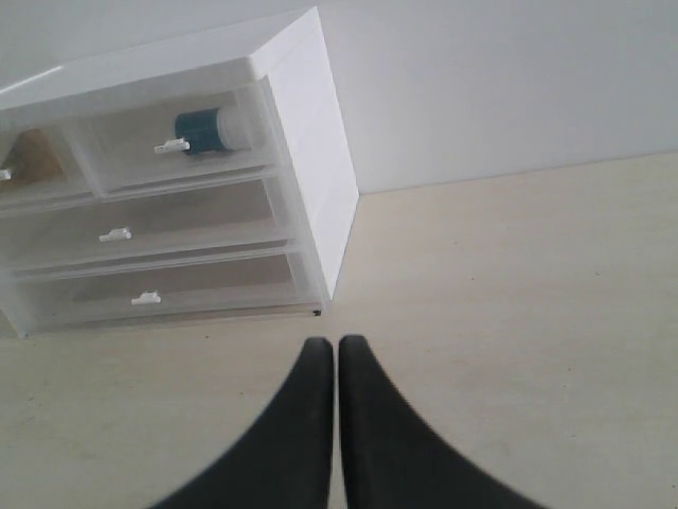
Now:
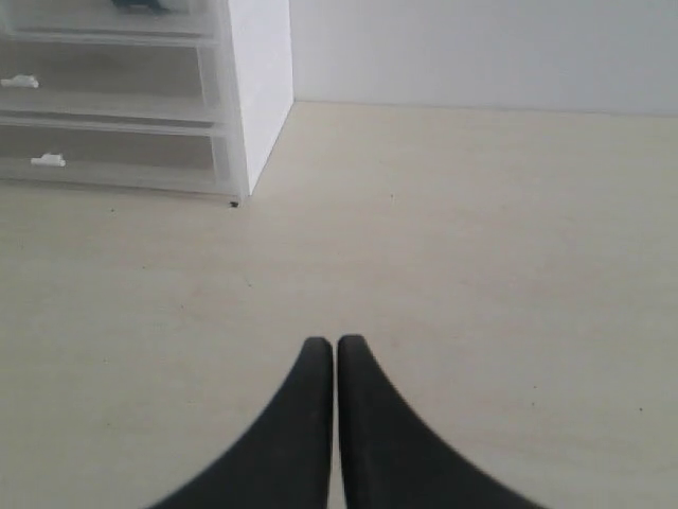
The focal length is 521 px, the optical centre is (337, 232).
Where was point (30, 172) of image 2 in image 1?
[130, 311]
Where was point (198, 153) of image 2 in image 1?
[276, 270]
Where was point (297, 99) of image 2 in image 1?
[362, 193]
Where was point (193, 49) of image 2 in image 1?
[258, 180]
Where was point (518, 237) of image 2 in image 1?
[619, 303]
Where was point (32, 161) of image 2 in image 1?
[132, 302]
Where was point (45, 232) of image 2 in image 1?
[149, 369]
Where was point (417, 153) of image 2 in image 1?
[491, 227]
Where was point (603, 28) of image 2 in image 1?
[661, 67]
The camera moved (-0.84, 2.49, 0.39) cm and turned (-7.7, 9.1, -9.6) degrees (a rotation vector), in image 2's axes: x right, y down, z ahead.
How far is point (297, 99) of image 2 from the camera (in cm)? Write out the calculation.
Same point in image 1: (362, 193)
Lens distortion: small
Corrected for the turn = (362, 193) rotated by (7.7, -9.1, 9.6) degrees = (291, 119)
Disparity in y = 119 - 99 = 20 px
Pixels from centre = 119 - 232 = -113 px
Depth = (focal length * move down - pixels from centre * move ahead) / disparity = (521 * 2.49 - (-113) * 0.39) / 20 = (1297.29 - (-44.07)) / 20 = 1341.36 / 20 = 67.1 cm
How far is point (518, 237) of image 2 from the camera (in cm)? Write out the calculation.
Same point in image 1: (619, 303)
Lens distortion: small
Corrected for the turn = (619, 303) rotated by (7.7, -9.1, 9.6) degrees = (508, 266)
Disparity in y = 266 - 237 = 29 px
Pixels from centre = 266 - 232 = 34 px
Depth = (focal length * move down - pixels from centre * move ahead) / disparity = (521 * 2.49 - 34 * 0.39) / 29 = (1297.29 - 13.26) / 29 = 1284.03 / 29 = 44.3 cm
